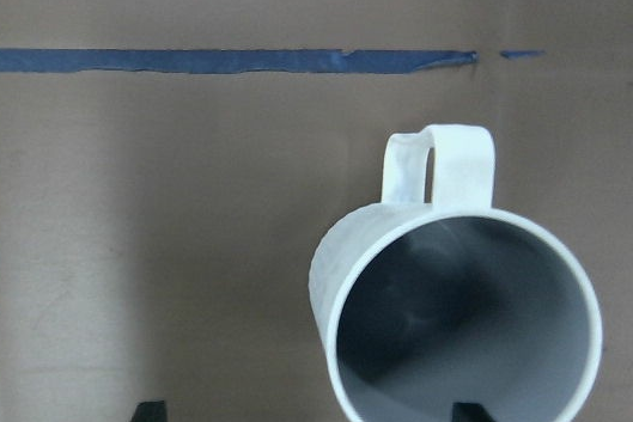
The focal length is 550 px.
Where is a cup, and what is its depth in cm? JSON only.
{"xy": [448, 300], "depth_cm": 25.2}
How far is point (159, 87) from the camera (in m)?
0.245
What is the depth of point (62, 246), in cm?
25.7
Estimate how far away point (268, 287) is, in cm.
25.8
